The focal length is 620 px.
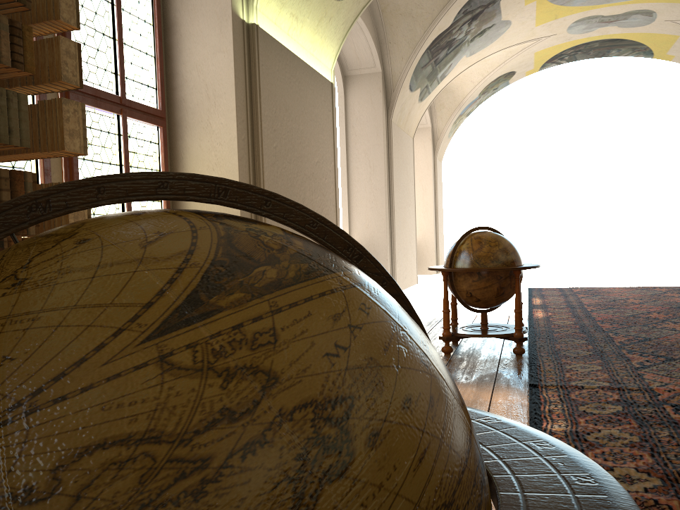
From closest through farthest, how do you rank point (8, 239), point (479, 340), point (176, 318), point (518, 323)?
point (176, 318), point (8, 239), point (518, 323), point (479, 340)

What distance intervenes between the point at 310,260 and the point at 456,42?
16.4m

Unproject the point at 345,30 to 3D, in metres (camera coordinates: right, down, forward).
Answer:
(0.09, -3.74, 10.52)

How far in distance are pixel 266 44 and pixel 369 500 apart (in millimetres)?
7910

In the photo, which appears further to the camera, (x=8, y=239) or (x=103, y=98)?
(x=103, y=98)

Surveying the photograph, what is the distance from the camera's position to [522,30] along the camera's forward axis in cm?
1788

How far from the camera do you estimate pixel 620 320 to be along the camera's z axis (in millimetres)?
9162

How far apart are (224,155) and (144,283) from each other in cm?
685

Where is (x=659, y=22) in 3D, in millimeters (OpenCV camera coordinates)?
(9336, -6792, 18506)

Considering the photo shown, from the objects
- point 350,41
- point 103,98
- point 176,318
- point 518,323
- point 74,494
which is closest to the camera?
point 74,494

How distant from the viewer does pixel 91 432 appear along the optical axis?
0.53 metres

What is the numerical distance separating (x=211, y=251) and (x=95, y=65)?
20.5ft

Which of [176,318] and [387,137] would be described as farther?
[387,137]

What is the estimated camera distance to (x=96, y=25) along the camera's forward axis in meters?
6.27

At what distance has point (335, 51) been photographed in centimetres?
1048

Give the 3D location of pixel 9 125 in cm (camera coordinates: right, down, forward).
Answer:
(-153, -60, 289)

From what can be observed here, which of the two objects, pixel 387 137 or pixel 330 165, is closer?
pixel 330 165

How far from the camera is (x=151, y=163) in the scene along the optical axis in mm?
7106

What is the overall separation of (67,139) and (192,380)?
2938mm

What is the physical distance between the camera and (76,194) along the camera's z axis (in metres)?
0.84

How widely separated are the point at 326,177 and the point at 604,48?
15510 mm

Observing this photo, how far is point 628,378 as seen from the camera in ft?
18.1

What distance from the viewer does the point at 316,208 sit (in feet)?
31.4
